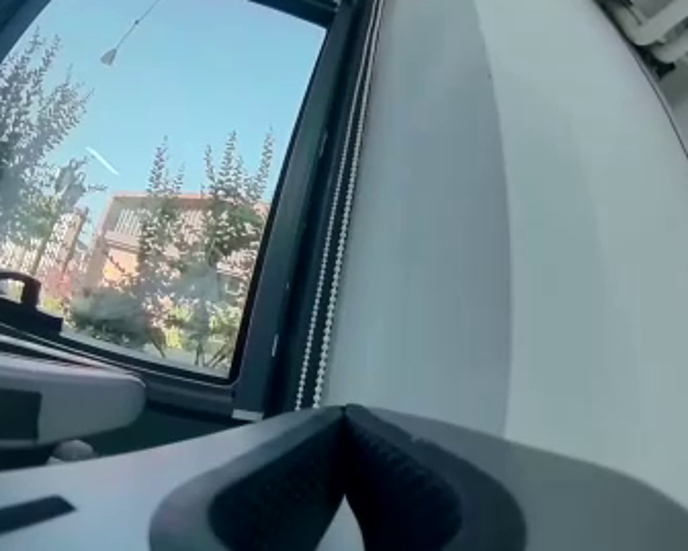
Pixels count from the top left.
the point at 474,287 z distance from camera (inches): 5
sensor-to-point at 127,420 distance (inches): 5
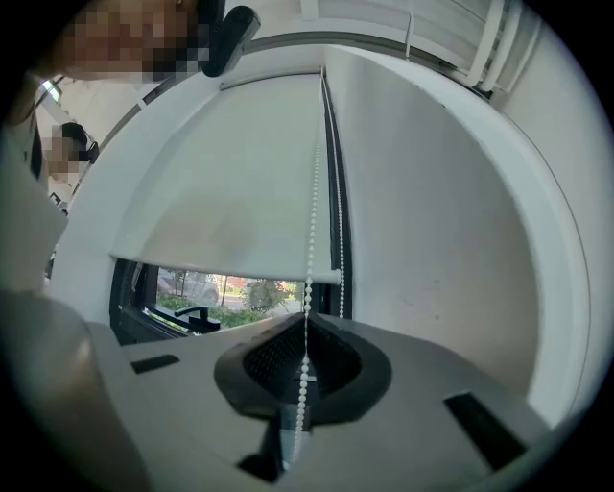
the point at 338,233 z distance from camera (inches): 10
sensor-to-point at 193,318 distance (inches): 14
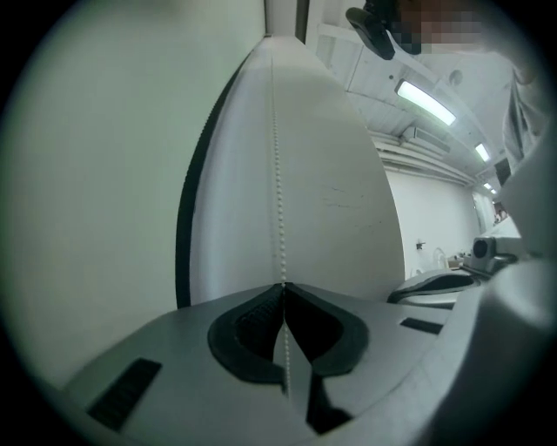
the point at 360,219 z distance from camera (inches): 5
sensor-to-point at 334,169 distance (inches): 5
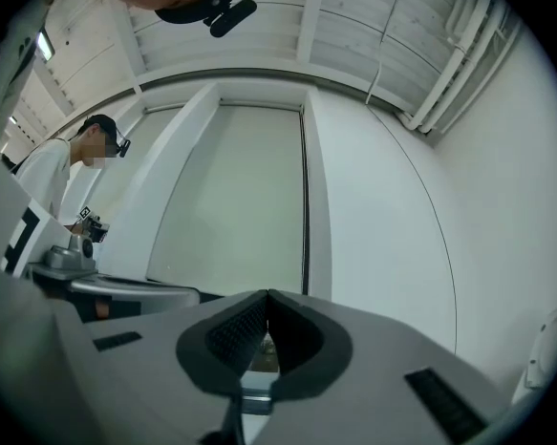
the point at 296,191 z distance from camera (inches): 30
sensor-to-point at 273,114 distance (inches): 40
